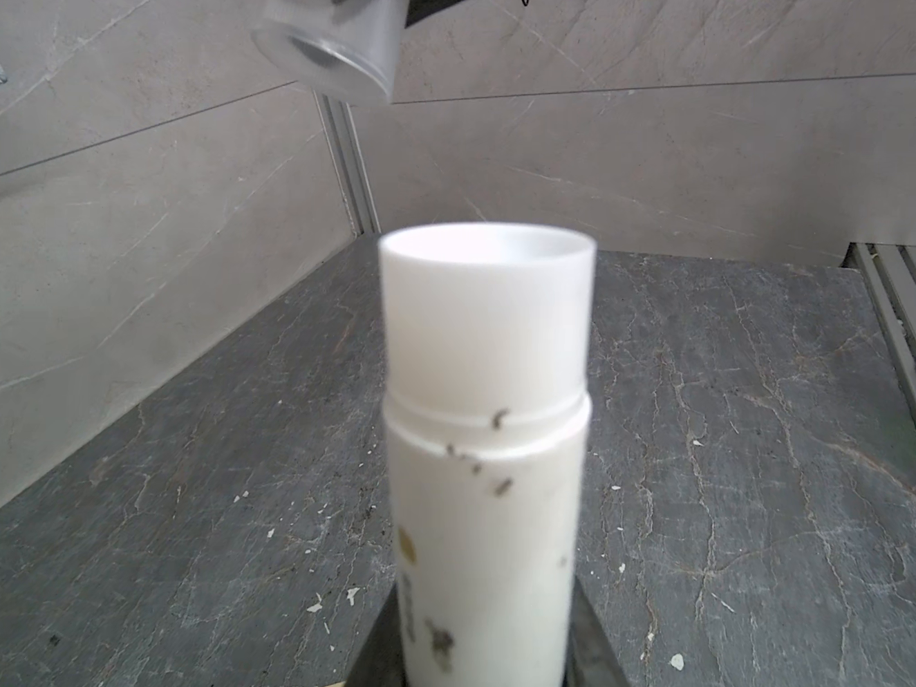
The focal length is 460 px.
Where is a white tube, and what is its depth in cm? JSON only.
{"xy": [485, 287], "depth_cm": 4.0}
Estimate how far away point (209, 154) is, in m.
0.57
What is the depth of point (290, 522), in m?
0.36
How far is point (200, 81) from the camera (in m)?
0.55
